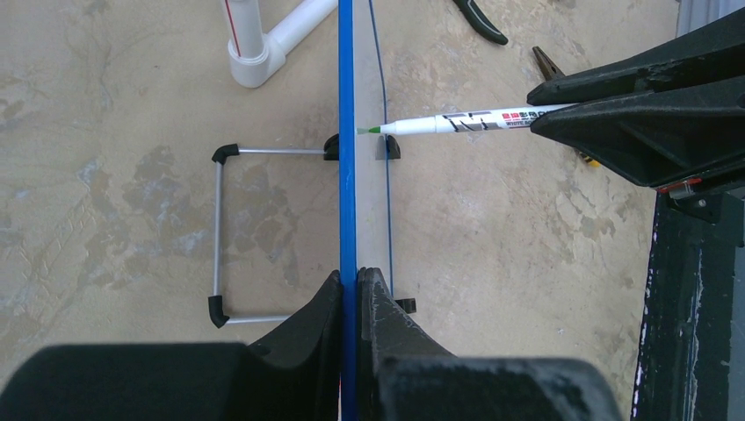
The white marker at (466, 121), relative to the gripper: left side or right side?
right

Depth of the white marker at (466, 121) from the viewer, in inches?
around 7.6in

